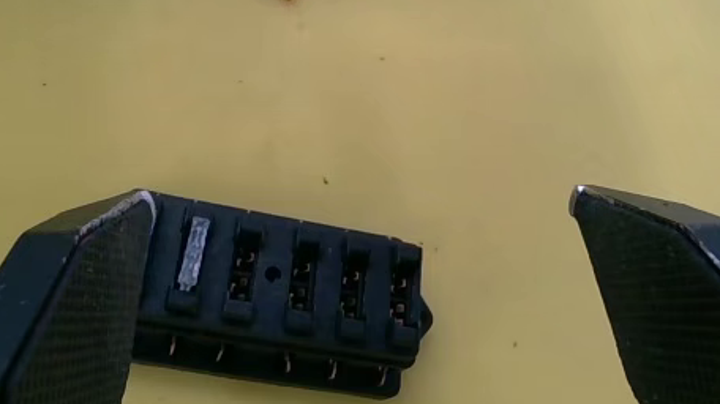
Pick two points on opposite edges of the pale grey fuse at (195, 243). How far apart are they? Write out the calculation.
Physical size ≈ 2.0 cm
Edge pixels: (185, 290), (201, 218)
Apparent size = √((201 - 185)² + (290 - 218)²) = 74 px
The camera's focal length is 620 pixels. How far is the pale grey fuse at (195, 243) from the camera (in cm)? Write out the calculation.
Depth = focal length · physical size / apparent size = 620 · 2.0 / 74 = 16.8 cm
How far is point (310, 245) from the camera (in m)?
0.183
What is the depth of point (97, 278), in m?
0.078
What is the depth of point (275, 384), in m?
0.183
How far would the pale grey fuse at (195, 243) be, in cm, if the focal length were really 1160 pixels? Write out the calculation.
Depth = focal length · physical size / apparent size = 1160 · 2.0 / 74 = 31.4 cm
